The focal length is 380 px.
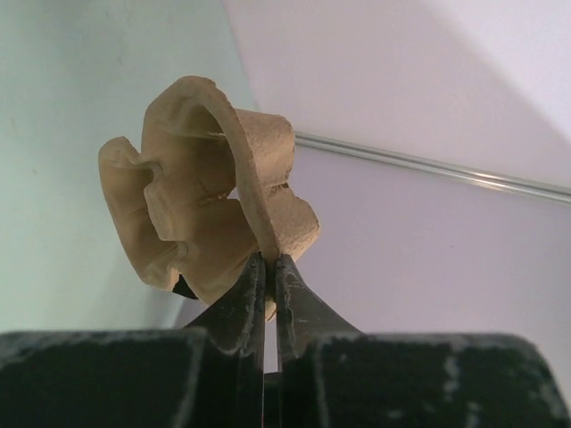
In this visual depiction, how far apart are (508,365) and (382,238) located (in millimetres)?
953

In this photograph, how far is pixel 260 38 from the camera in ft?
2.54

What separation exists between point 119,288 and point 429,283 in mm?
677

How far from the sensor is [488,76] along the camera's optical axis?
2.278 feet

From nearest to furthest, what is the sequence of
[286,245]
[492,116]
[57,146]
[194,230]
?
[286,245]
[194,230]
[57,146]
[492,116]

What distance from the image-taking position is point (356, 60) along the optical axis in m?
0.75

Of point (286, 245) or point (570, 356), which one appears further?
point (570, 356)

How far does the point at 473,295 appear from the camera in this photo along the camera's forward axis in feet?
2.91

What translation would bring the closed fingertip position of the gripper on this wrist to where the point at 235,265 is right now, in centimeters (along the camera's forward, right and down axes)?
(2.6, -1.7, 0.5)

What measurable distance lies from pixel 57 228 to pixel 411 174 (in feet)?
2.71

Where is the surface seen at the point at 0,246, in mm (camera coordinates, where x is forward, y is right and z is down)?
(407, -312, 36)

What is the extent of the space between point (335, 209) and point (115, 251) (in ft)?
1.86

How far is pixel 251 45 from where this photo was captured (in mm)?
799

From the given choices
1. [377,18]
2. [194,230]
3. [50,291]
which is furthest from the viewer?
[377,18]

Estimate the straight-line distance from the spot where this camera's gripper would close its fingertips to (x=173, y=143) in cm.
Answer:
7.3

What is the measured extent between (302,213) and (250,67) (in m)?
0.78

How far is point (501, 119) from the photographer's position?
0.78 m

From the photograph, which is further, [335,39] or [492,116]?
[492,116]

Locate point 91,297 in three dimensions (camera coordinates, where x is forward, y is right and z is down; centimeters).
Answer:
(57.4, -29.6, 12.7)

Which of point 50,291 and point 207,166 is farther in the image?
point 50,291

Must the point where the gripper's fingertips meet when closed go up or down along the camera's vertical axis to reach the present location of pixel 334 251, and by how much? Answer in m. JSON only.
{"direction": "down", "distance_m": 0.074}

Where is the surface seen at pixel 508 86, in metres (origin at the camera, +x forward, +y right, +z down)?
(0.703, 0.404, -0.231)

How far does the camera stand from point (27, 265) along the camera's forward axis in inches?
17.57

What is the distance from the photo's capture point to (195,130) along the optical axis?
0.552ft

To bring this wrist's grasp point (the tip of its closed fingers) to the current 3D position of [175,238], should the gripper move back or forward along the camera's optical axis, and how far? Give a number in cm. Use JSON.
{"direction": "forward", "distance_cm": 3.0}

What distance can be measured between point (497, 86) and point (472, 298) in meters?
0.46

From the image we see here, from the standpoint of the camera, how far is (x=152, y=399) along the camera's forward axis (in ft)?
0.10
